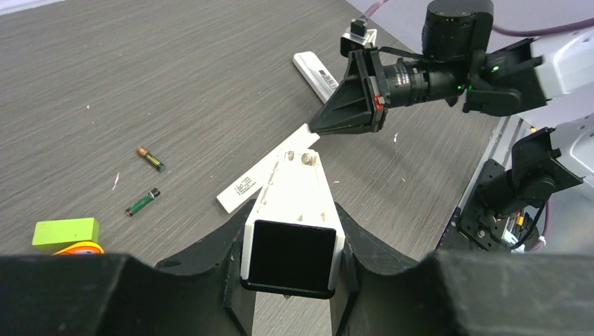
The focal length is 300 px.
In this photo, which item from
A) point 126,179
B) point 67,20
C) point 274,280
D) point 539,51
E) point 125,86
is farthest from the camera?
point 67,20

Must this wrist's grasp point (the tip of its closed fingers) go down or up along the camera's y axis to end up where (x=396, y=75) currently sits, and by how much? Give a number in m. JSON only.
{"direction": "up", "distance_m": 0.135}

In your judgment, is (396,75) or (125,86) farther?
(125,86)

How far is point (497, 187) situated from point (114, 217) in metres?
0.556

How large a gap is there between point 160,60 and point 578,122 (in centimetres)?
60.4

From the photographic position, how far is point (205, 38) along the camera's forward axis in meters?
0.543

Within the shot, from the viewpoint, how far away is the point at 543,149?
0.409 metres

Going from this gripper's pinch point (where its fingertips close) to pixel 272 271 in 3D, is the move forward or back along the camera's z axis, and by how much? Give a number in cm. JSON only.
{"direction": "back", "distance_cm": 6.1}

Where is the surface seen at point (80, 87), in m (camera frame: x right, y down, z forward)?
(-0.304, -0.115, 0.421)

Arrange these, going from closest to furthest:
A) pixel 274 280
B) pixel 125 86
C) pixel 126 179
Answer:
pixel 274 280 → pixel 126 179 → pixel 125 86

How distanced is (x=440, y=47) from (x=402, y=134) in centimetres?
23.2

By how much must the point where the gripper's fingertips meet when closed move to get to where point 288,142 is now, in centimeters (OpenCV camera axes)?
(-0.7, -5.3, 24.5)

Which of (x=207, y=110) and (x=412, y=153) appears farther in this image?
(x=412, y=153)

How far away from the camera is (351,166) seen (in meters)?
0.488

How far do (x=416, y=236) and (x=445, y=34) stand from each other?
28.0cm

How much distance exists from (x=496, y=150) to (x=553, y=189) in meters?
0.225

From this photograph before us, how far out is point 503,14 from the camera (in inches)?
23.73

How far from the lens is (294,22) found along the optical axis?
64.6 cm

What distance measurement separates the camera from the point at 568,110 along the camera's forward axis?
0.637 m

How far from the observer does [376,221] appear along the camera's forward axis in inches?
17.62

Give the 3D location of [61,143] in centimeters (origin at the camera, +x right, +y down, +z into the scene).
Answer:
(-29.4, -3.1, 37.3)

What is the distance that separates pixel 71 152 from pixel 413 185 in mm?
495

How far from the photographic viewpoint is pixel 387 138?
0.545 meters

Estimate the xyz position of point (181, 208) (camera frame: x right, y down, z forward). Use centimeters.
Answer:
(-14.4, 4.9, 37.5)

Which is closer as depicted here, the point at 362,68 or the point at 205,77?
the point at 362,68

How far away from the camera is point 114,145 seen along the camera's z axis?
39.2 cm

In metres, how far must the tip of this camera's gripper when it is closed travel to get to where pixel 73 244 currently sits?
0.282
